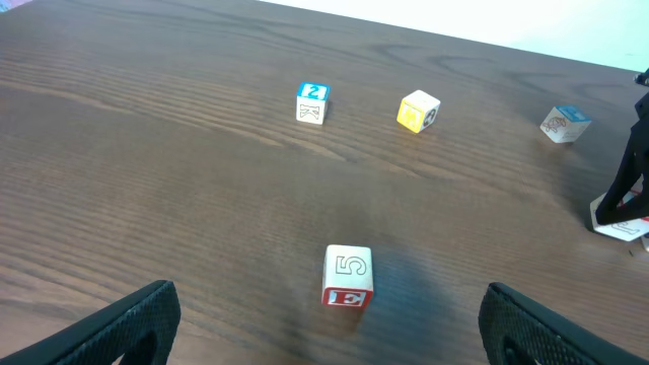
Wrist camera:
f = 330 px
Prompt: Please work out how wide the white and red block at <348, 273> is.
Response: 0.030 meters

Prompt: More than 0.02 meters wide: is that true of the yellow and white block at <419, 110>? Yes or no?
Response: Yes

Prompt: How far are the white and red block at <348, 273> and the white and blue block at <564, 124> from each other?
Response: 0.312 meters

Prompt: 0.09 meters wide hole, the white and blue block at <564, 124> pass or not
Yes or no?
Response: Yes

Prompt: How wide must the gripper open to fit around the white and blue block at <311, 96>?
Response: 0.030 meters

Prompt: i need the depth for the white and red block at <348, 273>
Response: 0.205 meters

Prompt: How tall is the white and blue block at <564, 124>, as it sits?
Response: 0.032 meters

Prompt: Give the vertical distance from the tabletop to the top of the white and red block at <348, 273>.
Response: 0.032 meters

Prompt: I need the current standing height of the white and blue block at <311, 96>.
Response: 0.035 meters

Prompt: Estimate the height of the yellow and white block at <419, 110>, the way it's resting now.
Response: 0.031 meters

